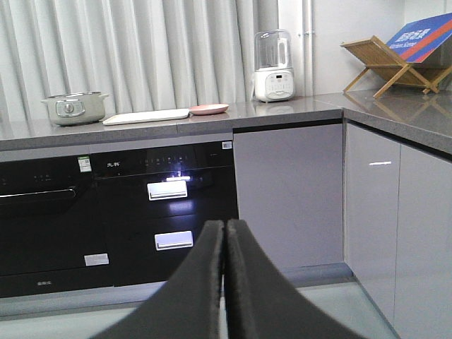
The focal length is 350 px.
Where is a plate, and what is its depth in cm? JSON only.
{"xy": [212, 109], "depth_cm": 157.1}
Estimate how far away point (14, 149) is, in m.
1.405
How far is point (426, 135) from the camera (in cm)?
90.6
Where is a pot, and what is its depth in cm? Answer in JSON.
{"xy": [75, 109], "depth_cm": 156.1}
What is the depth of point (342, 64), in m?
2.004
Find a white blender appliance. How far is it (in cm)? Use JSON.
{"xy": [273, 70], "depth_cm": 180.2}
